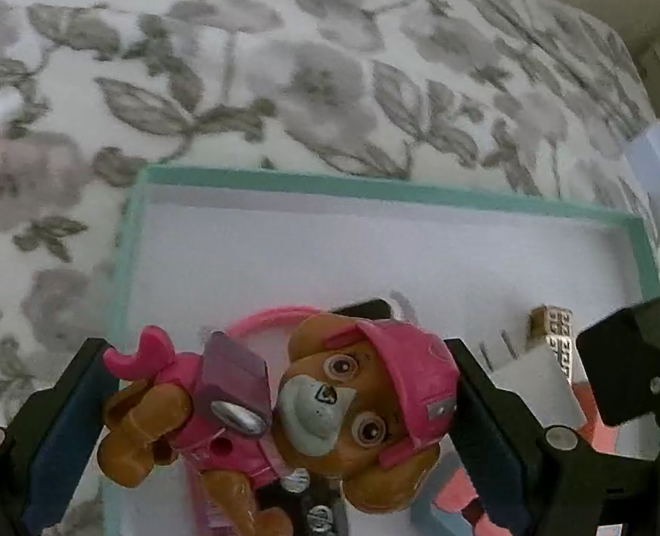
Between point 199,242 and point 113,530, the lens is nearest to point 113,530.
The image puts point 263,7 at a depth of 25.6 centimetres.
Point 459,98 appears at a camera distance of 25.8 centimetres.
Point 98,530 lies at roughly 14.9 centimetres from the camera.
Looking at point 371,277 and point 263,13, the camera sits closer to point 371,277.
